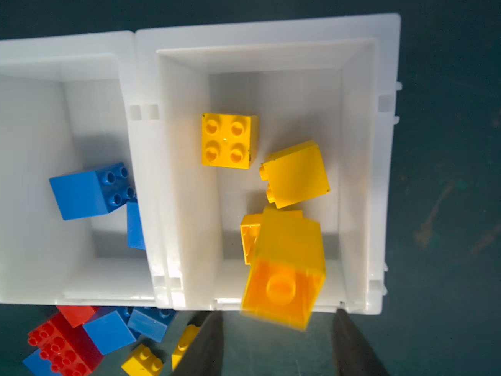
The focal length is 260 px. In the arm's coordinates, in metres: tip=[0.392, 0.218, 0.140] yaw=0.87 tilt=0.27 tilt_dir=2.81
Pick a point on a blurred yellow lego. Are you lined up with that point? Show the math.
Blurred yellow lego: at (284, 273)
Spot straight below the gripper: (277, 259)
Error right in the picture ≈ 0.005 m
Error up in the picture ≈ -0.005 m
Picture right, in the arm's axes = (cos(yaw), sin(yaw)) = (cos(0.87), sin(0.87)) = (0.645, 0.764)
Picture up, in the arm's axes = (-sin(yaw), cos(yaw)) = (-0.764, 0.645)
Move = error right × picture right + error up × picture up = 0.005 × (0.645, 0.764) + (-0.005) × (-0.764, 0.645) = (0.007, 0.001) m
Target = tip + move = (0.392, 0.218) + (0.007, 0.001) = (0.399, 0.219) m
Length of the move = √(0.007² + 0.001²) = 0.007 m
Lined up (within 0.02 m)? 0.007 < 0.02, so yes
